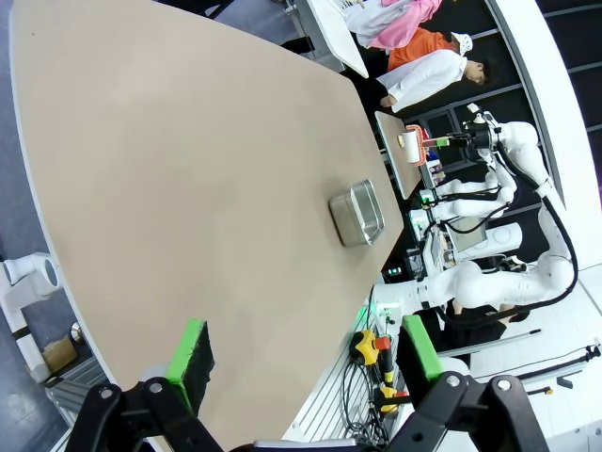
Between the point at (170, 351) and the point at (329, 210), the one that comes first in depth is the point at (170, 351).
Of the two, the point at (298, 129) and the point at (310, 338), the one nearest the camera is the point at (310, 338).
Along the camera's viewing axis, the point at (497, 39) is 368.6 centimetres out.
